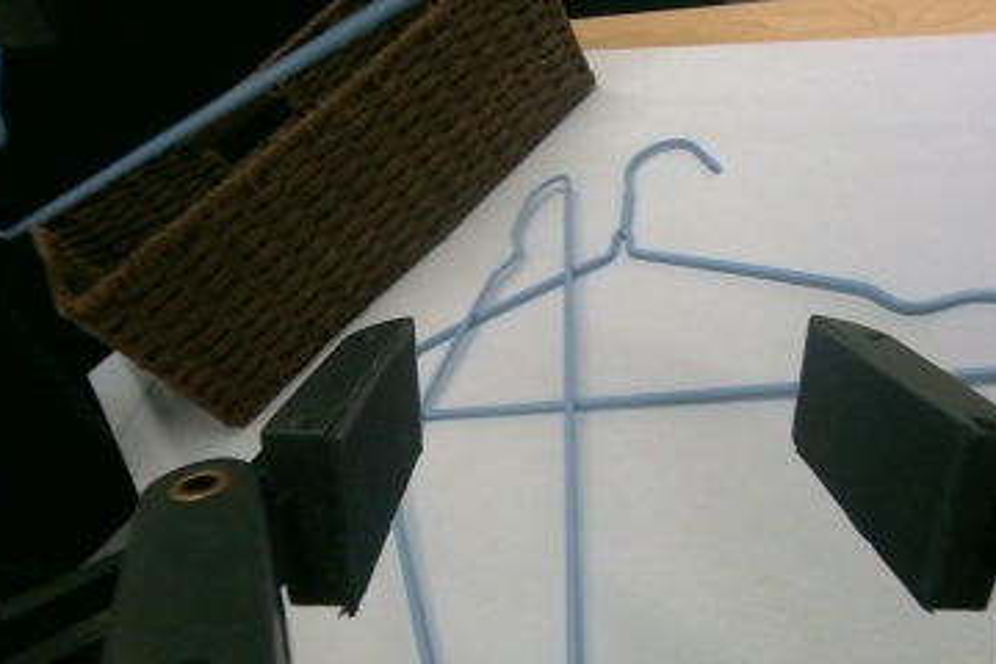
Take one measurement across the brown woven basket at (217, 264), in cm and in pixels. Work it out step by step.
Physical size ~ 36.8 cm
Opposite edges: (108, 344), (584, 61)
Size in the image = sqrt((584 - 108)**2 + (344 - 61)**2) = 554 px
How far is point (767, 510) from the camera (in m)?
0.218
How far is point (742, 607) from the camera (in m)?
0.201
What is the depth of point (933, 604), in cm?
7.3
